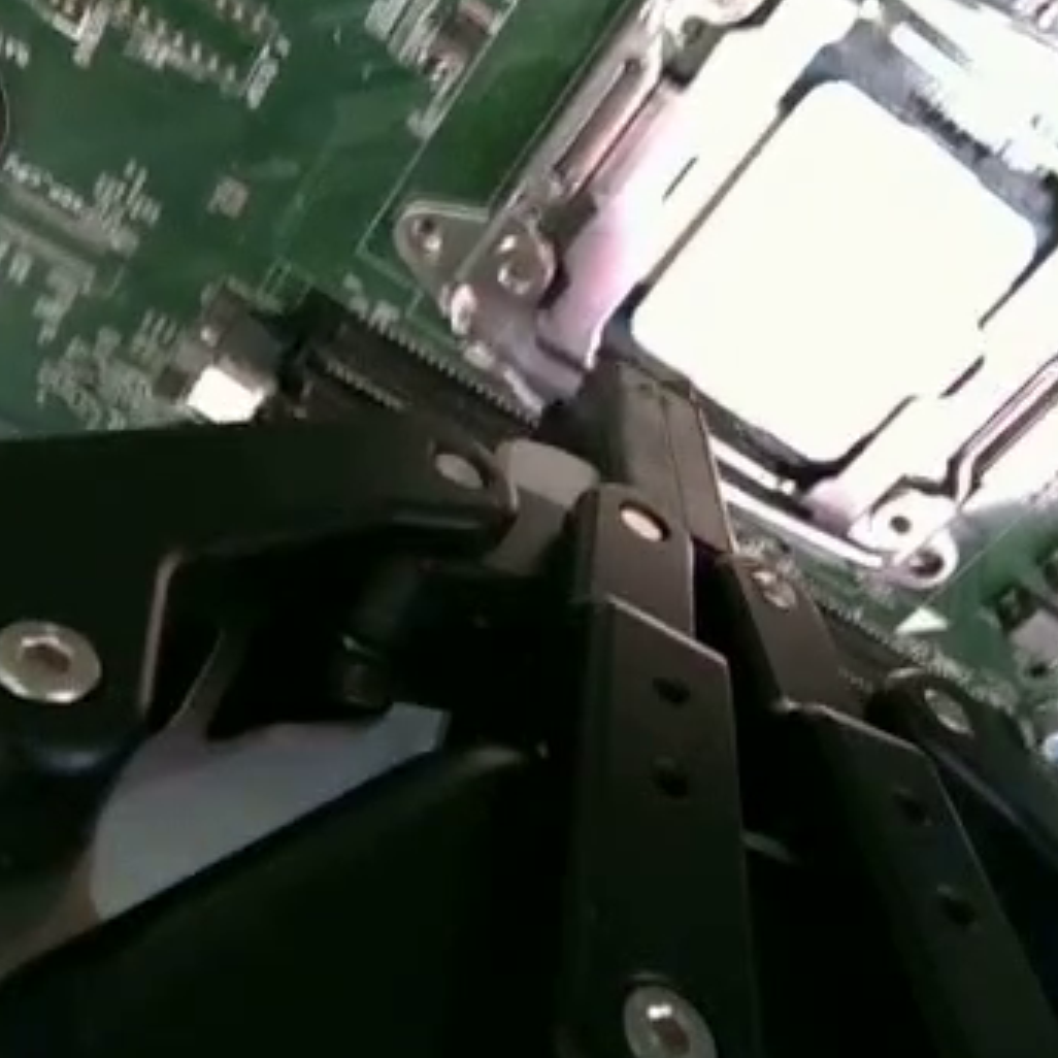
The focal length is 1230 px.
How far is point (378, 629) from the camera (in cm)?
11.1
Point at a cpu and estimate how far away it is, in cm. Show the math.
Pixel: (836, 252)
Edge pixels: (737, 413), (946, 152)
Size in the image = √((946 - 737)² + (413 - 152)²) = 334 px
True size ≈ 4.4 cm
Distance from the camera = focal length · true size / size in the image = 1230 · 4.4 / 334 = 16.2 cm
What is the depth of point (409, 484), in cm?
11.4
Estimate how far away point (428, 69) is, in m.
0.159
